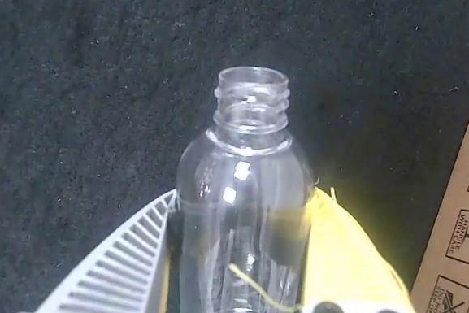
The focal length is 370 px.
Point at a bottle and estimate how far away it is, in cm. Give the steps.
Location: (245, 182)
Opposite edges: (179, 208), (303, 208)
Apparent size = 303 - 179 = 124 px
Actual size ≈ 3.6 cm
Distance = focal length · actual size / apparent size = 370 · 3.6 / 124 = 10.7 cm
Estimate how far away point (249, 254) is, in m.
0.103
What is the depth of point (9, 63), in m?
0.171
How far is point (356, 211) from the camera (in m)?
0.174
